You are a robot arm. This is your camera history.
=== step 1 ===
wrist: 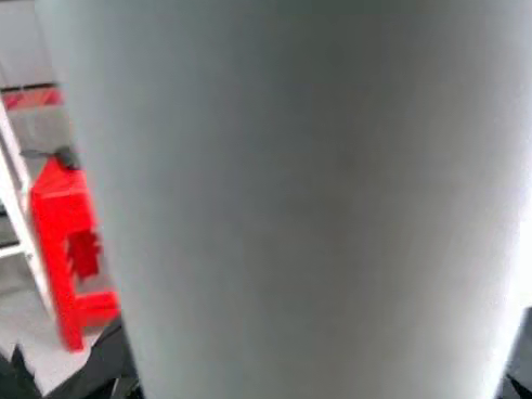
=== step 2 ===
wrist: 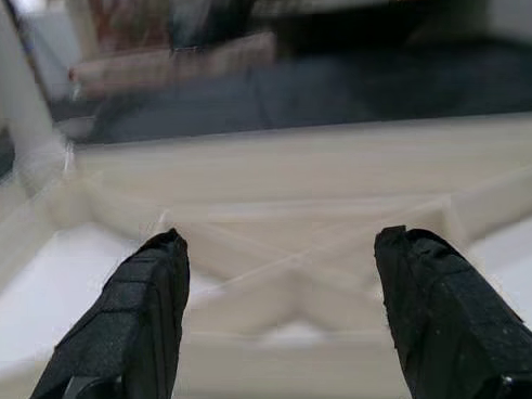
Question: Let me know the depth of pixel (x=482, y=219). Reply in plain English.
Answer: Relative to the camera, pixel (x=482, y=219) sits at a depth of 0.261 metres.

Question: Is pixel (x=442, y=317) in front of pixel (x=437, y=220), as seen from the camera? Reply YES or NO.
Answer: YES

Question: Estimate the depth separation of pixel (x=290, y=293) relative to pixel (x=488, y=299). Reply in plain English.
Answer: With pixel (x=488, y=299) set to zero depth, pixel (x=290, y=293) sits at 0.142 metres.

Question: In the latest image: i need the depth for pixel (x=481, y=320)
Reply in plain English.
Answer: The z-distance from the camera to pixel (x=481, y=320) is 0.068 metres.

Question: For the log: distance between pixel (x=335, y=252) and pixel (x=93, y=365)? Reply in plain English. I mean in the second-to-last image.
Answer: Pixel (x=335, y=252) and pixel (x=93, y=365) are 0.048 metres apart.

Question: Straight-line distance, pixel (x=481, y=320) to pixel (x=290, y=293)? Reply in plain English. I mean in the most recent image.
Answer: The vector from pixel (x=481, y=320) to pixel (x=290, y=293) has a length of 0.151 metres.

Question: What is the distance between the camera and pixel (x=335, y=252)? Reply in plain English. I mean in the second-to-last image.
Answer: From the lens, pixel (x=335, y=252) is about 0.039 metres away.

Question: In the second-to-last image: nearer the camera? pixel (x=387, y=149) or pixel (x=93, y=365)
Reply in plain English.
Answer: Comparing pixel (x=387, y=149) with pixel (x=93, y=365), the nearer to the camera is pixel (x=387, y=149).

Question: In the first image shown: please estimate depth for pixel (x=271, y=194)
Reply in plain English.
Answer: The z-distance from the camera to pixel (x=271, y=194) is 0.037 metres.

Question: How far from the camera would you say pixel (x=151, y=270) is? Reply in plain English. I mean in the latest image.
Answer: As far as I can tell, pixel (x=151, y=270) is 0.082 metres from the camera.

